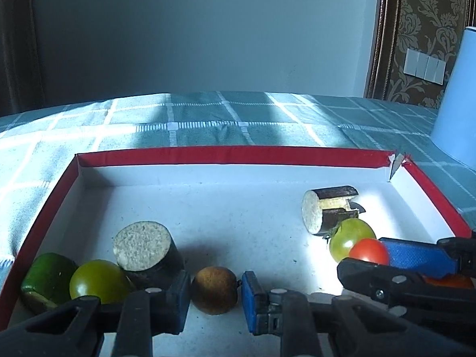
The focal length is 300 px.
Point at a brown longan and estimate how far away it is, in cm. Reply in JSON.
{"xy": [216, 290], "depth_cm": 14.1}
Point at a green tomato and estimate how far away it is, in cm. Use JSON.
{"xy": [99, 286], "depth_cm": 13.6}
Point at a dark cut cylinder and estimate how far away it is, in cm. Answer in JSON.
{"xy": [148, 256], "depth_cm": 15.3}
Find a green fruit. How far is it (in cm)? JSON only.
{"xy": [47, 282], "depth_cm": 13.6}
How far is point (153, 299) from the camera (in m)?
0.102
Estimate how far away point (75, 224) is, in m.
0.213
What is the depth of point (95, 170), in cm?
24.6
